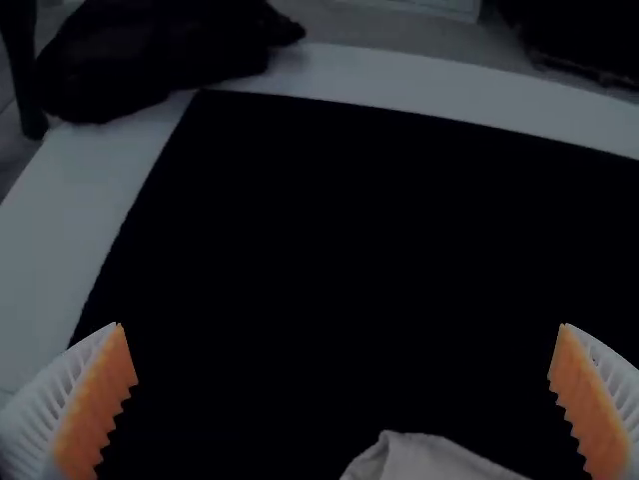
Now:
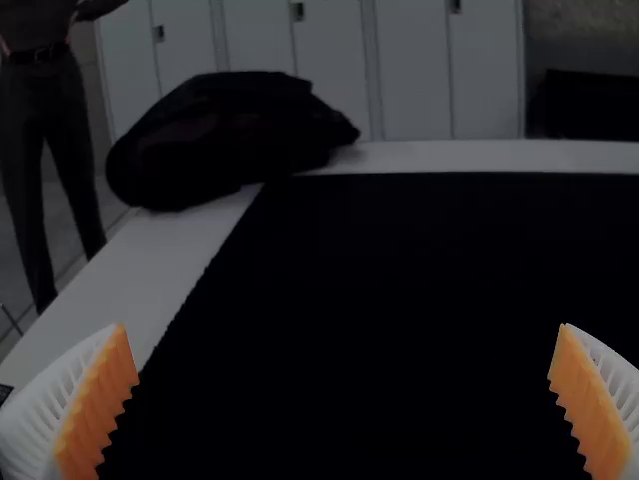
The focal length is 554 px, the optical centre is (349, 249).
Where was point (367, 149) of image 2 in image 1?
[314, 54]
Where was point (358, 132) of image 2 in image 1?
[304, 31]
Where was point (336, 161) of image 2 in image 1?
[277, 66]
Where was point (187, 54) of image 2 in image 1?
out of view
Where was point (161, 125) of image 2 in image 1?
[95, 25]
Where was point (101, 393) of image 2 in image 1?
on the gripper
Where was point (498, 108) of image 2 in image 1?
out of view
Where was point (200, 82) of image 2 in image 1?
out of view
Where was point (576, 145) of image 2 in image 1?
[536, 88]
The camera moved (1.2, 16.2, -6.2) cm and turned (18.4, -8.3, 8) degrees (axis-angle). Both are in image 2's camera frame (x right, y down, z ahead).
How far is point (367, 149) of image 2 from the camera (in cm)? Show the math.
Match in image 1: (314, 54)
Lens distortion: too large to triangulate
Depth ~ 108.5 cm
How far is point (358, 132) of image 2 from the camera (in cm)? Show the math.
Match in image 1: (304, 31)
Lens distortion: too large to triangulate
Depth ~ 110.3 cm
